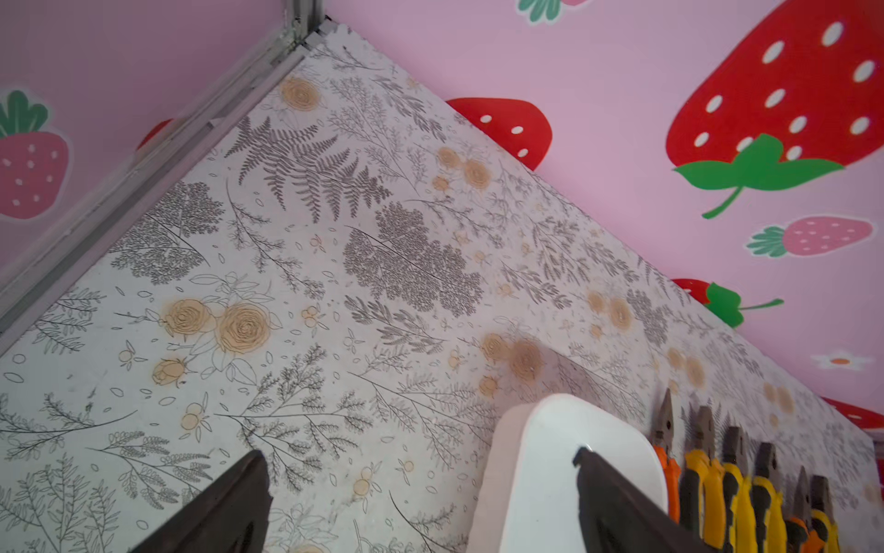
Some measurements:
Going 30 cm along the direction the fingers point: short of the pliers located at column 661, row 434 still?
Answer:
no
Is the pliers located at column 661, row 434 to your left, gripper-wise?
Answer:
no
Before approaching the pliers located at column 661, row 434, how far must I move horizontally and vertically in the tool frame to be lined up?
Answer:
right by 26.5 cm, down by 21.4 cm
